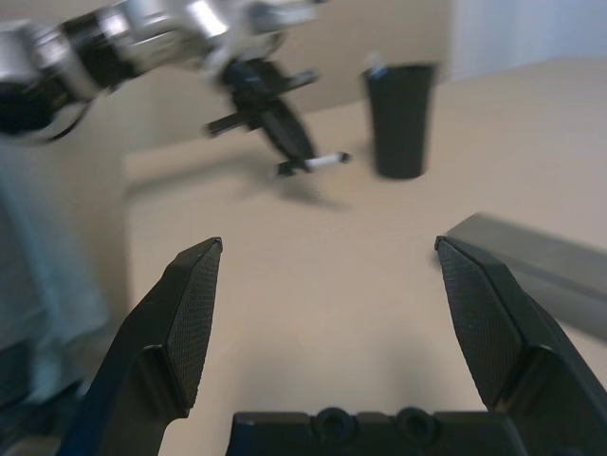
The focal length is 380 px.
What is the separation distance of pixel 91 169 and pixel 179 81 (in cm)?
34.8

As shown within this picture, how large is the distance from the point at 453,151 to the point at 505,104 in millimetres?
289

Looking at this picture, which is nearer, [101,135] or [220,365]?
[220,365]

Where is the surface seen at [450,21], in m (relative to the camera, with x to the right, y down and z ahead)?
(0.529, -0.710, 1.275)

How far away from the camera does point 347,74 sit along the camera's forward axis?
119.9 centimetres

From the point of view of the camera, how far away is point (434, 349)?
223mm

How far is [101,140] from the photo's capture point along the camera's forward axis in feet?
3.336

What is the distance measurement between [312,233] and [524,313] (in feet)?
0.925

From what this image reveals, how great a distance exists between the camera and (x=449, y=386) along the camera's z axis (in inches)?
7.93

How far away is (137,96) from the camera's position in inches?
39.72

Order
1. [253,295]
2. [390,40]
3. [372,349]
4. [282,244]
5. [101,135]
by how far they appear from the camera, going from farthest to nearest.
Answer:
[390,40] → [101,135] → [282,244] → [253,295] → [372,349]

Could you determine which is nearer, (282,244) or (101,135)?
(282,244)

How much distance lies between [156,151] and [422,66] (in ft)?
1.657

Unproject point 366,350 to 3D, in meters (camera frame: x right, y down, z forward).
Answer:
(0.043, 0.075, 0.230)

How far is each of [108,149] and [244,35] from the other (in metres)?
0.861

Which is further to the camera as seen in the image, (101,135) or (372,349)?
(101,135)

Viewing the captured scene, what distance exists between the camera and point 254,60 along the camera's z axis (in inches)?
13.73

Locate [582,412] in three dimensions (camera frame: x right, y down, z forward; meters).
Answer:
(0.050, 0.033, 0.066)

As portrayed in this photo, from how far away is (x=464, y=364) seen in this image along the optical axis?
211 millimetres

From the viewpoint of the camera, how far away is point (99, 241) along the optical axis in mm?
1143

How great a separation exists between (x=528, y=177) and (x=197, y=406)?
39.1 centimetres

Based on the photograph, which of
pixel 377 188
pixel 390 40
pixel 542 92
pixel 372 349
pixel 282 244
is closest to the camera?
pixel 372 349

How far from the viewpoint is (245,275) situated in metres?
0.315
